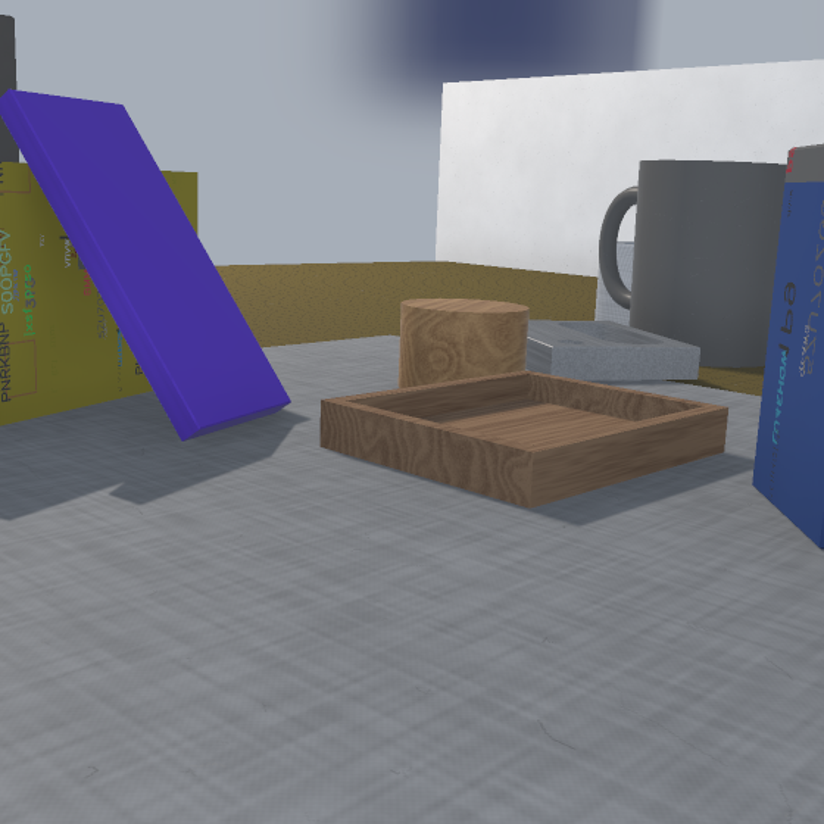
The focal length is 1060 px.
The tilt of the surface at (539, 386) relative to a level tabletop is 90°.
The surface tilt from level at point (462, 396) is 90°.
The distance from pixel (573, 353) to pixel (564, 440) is 18 cm.
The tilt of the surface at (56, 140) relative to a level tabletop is 54°.
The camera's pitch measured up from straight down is 78°.
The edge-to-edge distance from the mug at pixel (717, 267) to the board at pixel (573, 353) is 1 cm.
